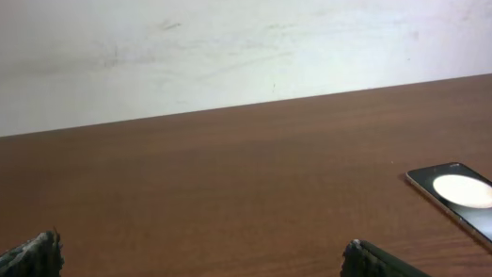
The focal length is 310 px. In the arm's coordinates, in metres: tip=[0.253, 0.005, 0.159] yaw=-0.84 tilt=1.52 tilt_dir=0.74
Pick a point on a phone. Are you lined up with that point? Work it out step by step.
Phone: at (472, 199)
Going straight down, the gripper lands: below the image
Gap right in the image: about 0.260 m
Gap up in the image: about 0.185 m
Image right, in the arm's axes = (cos(yaw), sin(yaw)) = (cos(-0.84), sin(-0.84)) = (0.667, -0.745)
Image up, in the arm's axes = (-sin(yaw), cos(yaw)) = (0.745, 0.667)
Move = gap right * image right + gap up * image up = 0.260 * (0.667, -0.745) + 0.185 * (0.745, 0.667) = (0.311, -0.070) m
New position = tip + move = (0.253, 0.005) + (0.311, -0.070) = (0.564, -0.065) m
Length of the move = sqrt(0.311^2 + (-0.070)^2) = 0.319 m
Lined up (within 0.02 m)? 0.319 >= 0.02, so no
